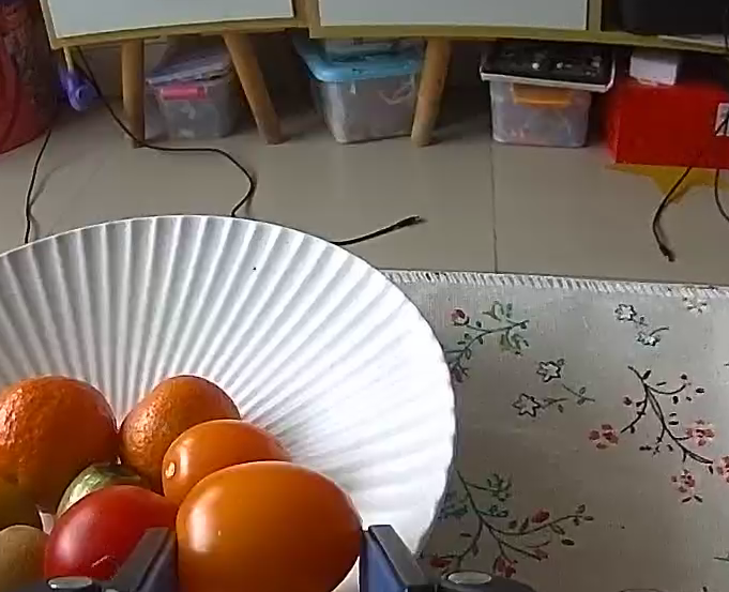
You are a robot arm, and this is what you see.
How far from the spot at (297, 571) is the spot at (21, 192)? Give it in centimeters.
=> Approx. 113 cm.
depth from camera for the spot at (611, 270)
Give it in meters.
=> Approx. 0.89 m.
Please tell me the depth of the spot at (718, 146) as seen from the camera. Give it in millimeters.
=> Approx. 1053 mm.
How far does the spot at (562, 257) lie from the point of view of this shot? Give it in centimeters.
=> Approx. 92 cm.
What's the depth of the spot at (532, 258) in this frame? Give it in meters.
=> Approx. 0.92 m.
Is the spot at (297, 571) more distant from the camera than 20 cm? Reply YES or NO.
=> NO.
